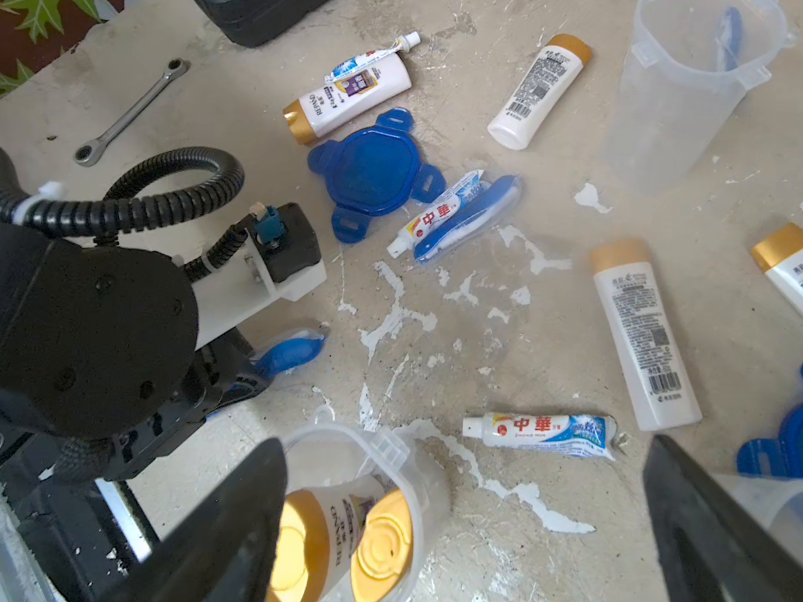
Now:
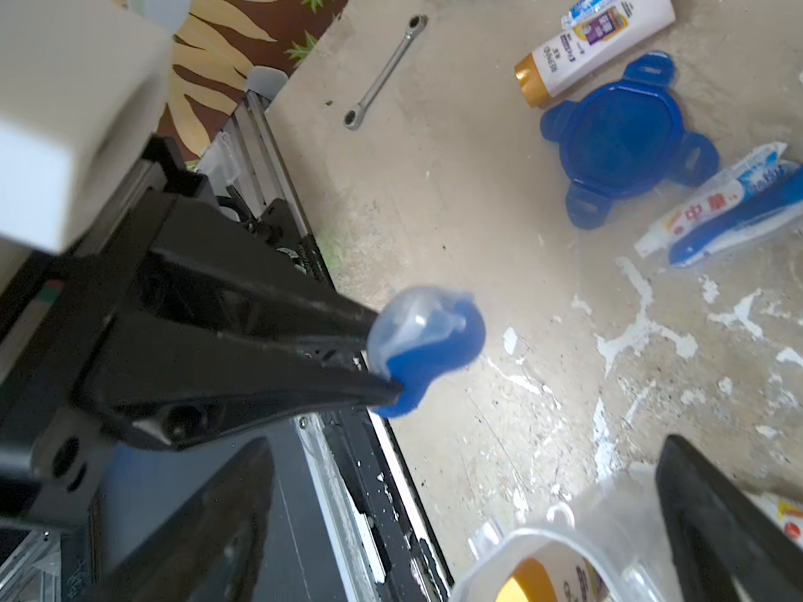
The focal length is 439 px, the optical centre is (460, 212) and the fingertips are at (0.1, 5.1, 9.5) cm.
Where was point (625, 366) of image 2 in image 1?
[384, 350]
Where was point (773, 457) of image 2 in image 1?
[490, 388]
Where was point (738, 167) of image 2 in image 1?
[456, 186]
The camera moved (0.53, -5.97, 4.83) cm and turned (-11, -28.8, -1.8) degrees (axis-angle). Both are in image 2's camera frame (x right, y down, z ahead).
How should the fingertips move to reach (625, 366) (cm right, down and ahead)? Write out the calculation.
In image 1: (384, 350)
Lens distortion: small
Without the rotation = (384, 350) rotated by (11, 28.8, 1.8) degrees = (607, 265)
Disparity in y = 265 - 366 = -101 px
Pixels from centre = 265 - 212 = 53 px
Depth = (focal length * move down - pixels from centre * move ahead) / disparity = (439 * (-5.97) - 53 * 4.83) / (-101) = (-2620.83 - 255.99) / (-101) = -2876.82 / (-101) = 28.5 cm
Right of the camera: about 10.7 cm
Down from the camera: about 9.3 cm
From the fingertips = (right, down, depth) - fingertips = (10.7, 9.3, 28.5) - (0.1, 5.1, 9.5) = (10.6, 4.2, 19.0) cm
Between the fingers? no
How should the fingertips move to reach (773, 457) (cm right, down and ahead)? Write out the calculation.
In image 1: (490, 388)
Lens distortion: small
Without the rotation = (490, 388) rotated by (11, 28.8, 1.8) degrees = (727, 321)
Disparity in y = 321 - 457 = -136 px
Pixels from centre = 321 - 212 = 109 px
Depth = (focal length * move down - pixels from centre * move ahead) / disparity = (439 * (-5.97) - 109 * 4.83) / (-136) = (-2620.83 - 526.47) / (-136) = -3147.3 / (-136) = 23.1 cm
Right of the camera: about 16.4 cm
Down from the camera: about 12.0 cm
From the fingertips = (right, down, depth) - fingertips = (16.4, 12.0, 23.1) - (0.1, 5.1, 9.5) = (16.3, 6.9, 13.6) cm
Between the fingers? no
